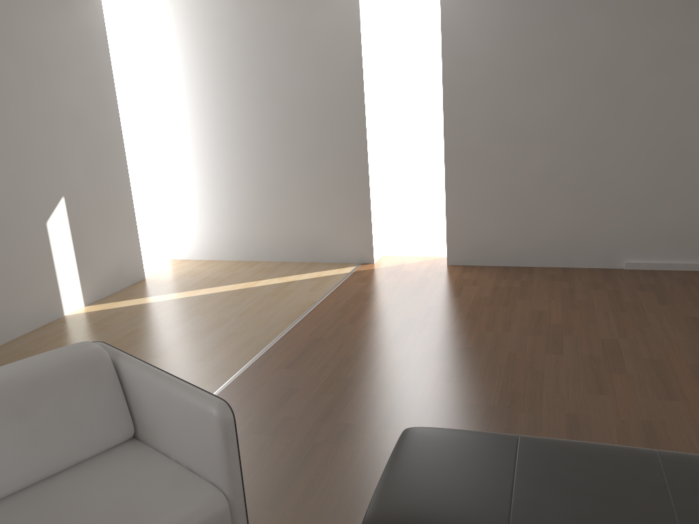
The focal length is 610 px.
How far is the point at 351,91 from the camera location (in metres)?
5.45

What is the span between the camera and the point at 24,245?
450 cm

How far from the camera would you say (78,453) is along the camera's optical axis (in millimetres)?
2066

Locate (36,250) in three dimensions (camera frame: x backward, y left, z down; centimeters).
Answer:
(-461, 238, -9)

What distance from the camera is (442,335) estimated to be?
3956 millimetres

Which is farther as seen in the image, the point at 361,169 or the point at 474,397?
the point at 361,169

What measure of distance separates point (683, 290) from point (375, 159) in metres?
2.85

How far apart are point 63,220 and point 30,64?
1.19 m

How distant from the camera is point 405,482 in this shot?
1903 millimetres

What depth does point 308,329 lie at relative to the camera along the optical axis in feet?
13.8

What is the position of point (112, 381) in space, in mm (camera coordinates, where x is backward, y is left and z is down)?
(-2192, 857, 431)

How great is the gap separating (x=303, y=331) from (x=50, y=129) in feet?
8.42

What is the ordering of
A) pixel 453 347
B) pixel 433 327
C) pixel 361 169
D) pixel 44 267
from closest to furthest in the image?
1. pixel 453 347
2. pixel 433 327
3. pixel 44 267
4. pixel 361 169

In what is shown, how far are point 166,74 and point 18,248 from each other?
242 centimetres

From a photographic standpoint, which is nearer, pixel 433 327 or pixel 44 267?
pixel 433 327

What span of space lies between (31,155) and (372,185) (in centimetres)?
286

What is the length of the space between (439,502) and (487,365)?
176cm

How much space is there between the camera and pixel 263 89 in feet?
18.7

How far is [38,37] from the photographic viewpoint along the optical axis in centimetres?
459

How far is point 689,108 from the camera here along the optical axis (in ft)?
15.3

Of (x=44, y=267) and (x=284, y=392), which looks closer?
(x=284, y=392)

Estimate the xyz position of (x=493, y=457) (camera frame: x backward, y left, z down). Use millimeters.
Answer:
(-1995, -476, 645)

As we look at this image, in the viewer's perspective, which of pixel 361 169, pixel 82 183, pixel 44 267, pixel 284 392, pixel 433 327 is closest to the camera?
pixel 284 392
